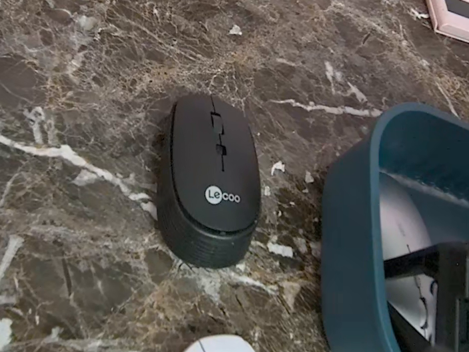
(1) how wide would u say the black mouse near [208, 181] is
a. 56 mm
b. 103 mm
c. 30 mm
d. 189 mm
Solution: a. 56 mm
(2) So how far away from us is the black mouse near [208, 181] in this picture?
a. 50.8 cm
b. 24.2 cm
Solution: b. 24.2 cm
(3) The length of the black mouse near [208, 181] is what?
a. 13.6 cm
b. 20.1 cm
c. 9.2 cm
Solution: c. 9.2 cm
